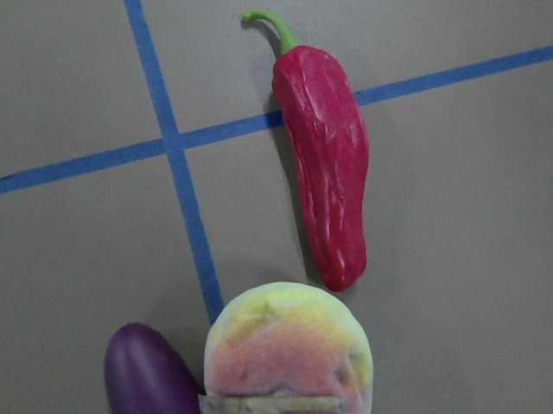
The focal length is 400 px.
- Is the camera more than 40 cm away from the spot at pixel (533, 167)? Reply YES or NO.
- NO.
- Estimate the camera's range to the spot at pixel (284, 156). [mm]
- The depth is 241 mm.
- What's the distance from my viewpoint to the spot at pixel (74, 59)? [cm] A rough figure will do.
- Somewhere near 24 cm.
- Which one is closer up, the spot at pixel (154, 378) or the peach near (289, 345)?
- Going with the peach near (289, 345).
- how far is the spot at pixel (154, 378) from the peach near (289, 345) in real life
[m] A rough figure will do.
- About 0.07 m apart.
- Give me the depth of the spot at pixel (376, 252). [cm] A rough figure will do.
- Approximately 24 cm.
